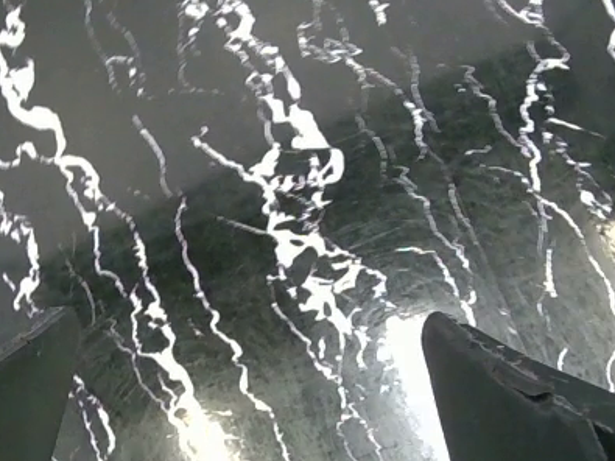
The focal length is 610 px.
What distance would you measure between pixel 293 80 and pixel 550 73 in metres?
0.151

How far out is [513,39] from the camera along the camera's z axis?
0.371 m

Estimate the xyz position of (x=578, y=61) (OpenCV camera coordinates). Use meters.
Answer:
(0.158, -0.099, 0.371)

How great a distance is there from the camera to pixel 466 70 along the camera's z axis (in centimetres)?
37.0

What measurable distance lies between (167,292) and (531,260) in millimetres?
214

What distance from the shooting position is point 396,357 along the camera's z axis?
1.171 feet

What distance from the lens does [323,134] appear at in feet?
1.202

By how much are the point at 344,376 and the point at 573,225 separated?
159 millimetres

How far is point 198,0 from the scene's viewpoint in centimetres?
37.2

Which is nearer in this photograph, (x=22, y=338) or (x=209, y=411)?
(x=22, y=338)

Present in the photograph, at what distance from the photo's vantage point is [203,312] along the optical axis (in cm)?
35.8

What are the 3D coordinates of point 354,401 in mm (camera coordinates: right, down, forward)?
(27, 100, 355)

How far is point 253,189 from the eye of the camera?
364mm

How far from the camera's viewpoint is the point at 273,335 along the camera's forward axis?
35.7cm

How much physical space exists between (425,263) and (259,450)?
147mm

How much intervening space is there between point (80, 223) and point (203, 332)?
101mm

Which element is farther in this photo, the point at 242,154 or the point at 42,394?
the point at 242,154

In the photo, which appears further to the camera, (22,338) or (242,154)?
(242,154)

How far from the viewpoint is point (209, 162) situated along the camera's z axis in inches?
14.35

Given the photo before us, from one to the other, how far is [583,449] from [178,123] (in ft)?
1.051

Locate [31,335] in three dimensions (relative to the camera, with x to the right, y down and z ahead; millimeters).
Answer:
(-55, 21, 117)
